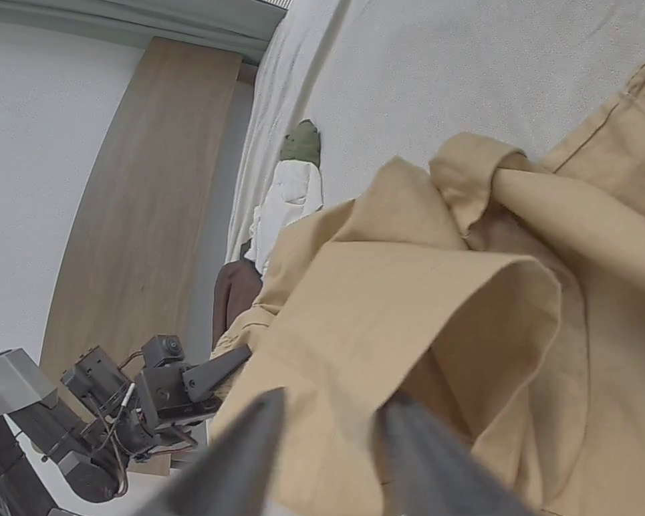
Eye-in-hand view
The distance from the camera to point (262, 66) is 1185 millimetres.
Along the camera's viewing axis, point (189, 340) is 960 millimetres out.
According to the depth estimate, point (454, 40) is 236 millimetres from the camera.
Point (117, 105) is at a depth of 1099 millimetres.
